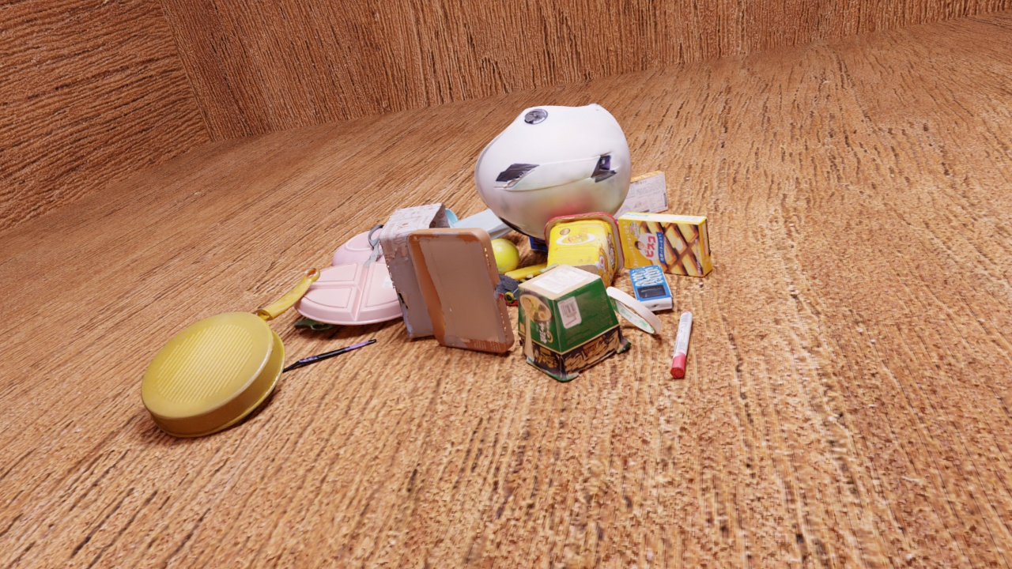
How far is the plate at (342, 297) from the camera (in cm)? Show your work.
Edge pixels: (296, 306), (396, 294)
Physical size across the line of sight ≈ 17.1 cm
Apparent size = √((396 − 296)² + (306 − 294)²) = 101 px
Focal length ≈ 730 px
Depth = focal length × physical size ÷ apparent size = 730 × 17.1 ÷ 101 = 123.6 cm
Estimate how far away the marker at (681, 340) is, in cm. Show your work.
Edge pixels: (686, 311), (677, 378)
Physical size across the line of sight ≈ 8.5 cm
Apparent size = √((686 − 677)² + (378 − 311)²) = 68 px
Depth = focal length × physical size ÷ apparent size = 730 × 8.5 ÷ 68 = 91.2 cm
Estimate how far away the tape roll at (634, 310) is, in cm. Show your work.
Edge pixels: (606, 289), (660, 331)
Physical size across the line of sight ≈ 8.9 cm
Apparent size = √((660 − 606)² + (331 − 289)²) = 68 px
Depth = focal length × physical size ÷ apparent size = 730 × 8.9 ÷ 68 = 95.5 cm
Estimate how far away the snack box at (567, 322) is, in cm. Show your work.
Edge pixels: (531, 278), (577, 376)
Physical size across the line of sight ≈ 13.9 cm
Apparent size = √((577 − 531)² + (376 − 278)²) = 108 px
Depth = focal length × physical size ÷ apparent size = 730 × 13.9 ÷ 108 = 94.0 cm
